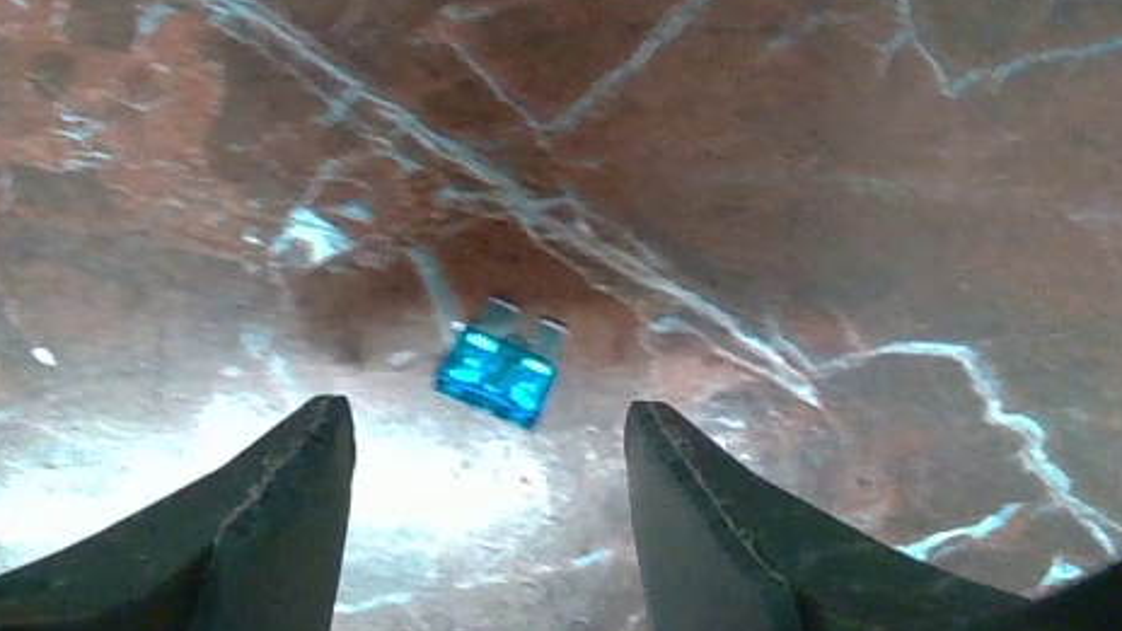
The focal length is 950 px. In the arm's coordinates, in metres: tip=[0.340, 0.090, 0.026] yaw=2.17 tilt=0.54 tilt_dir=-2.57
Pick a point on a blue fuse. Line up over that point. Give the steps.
Blue fuse: at (496, 368)
Going straight down, the gripper lands at: (460, 386)
Error right in the image ≈ 0.006 m
Error up in the image ≈ 0.003 m
Image right, in the arm's axes = (cos(yaw), sin(yaw)) = (cos(2.17), sin(2.17)) = (-0.564, 0.826)
Image up, in the arm's axes = (-sin(yaw), cos(yaw)) = (-0.826, -0.564)
Move = error right × image right + error up × image up = 0.006 × (-0.564, 0.826) + 0.003 × (-0.826, -0.564) = (-0.006, 0.003) m
New position = tip + move = (0.340, 0.090) + (-0.006, 0.003) = (0.334, 0.093) m
Distance to move = √((-0.006)² + 0.003²) = 0.007 m
Lined up to begin with (within 0.02 m)? 0.007 < 0.02, so yes
